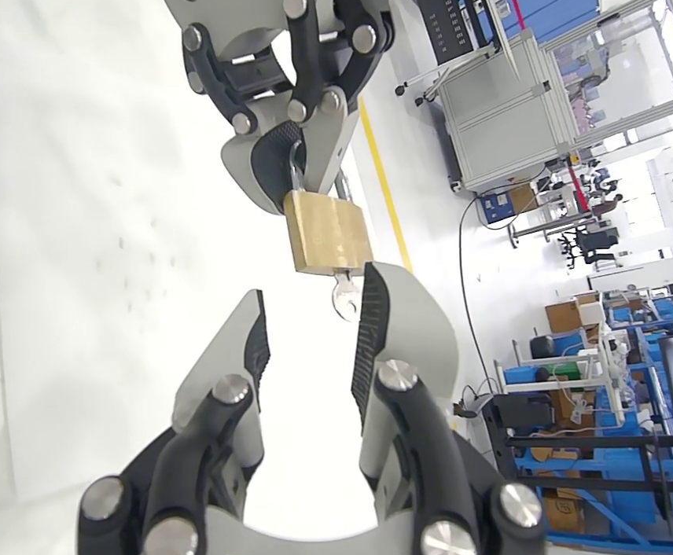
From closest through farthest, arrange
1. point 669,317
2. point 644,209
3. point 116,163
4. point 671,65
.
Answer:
point 116,163
point 671,65
point 669,317
point 644,209

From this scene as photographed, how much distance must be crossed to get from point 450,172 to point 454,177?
8.9 cm

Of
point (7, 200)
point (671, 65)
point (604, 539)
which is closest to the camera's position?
point (7, 200)

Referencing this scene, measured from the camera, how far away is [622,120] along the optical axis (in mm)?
2603

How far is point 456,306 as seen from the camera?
8.631 ft

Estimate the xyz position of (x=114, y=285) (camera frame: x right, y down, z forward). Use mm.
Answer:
(-155, 6, 249)

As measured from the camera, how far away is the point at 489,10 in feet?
8.108

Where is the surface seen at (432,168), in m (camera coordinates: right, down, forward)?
(0.713, -0.796, 2.880)

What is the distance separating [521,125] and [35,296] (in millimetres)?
3328

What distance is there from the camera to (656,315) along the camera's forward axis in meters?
4.806

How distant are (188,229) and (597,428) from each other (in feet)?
9.560

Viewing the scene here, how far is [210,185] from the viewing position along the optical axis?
13.15 inches

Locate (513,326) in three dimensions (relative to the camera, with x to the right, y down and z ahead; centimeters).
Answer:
(160.9, 44.8, 352.5)

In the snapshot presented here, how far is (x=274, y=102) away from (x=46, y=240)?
17.5cm

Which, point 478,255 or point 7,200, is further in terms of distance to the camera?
point 478,255

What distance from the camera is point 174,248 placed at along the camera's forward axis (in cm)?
29.2

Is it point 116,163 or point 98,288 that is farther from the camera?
point 116,163

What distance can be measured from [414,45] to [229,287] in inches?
143.26

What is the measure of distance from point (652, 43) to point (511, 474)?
297.7 centimetres

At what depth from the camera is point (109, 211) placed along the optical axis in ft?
0.850

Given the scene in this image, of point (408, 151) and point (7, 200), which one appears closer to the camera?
point (7, 200)

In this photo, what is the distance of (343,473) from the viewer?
1.243ft

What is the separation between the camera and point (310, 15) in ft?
0.462
